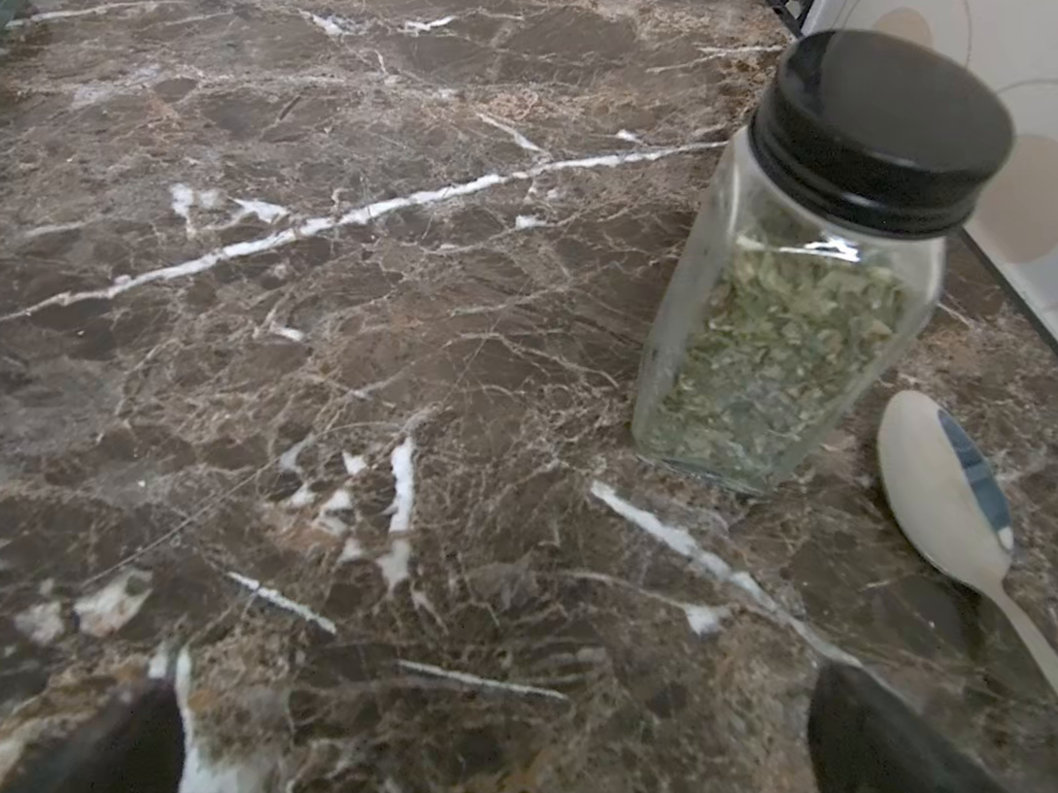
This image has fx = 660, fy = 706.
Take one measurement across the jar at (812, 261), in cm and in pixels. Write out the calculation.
Real size ≈ 10.6 cm
Opposite edges: (709, 476), (917, 46)
Apparent size = √((917 - 709)² + (476 - 46)²) = 478 px
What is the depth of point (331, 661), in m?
0.15
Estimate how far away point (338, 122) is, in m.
0.27
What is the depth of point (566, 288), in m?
0.23
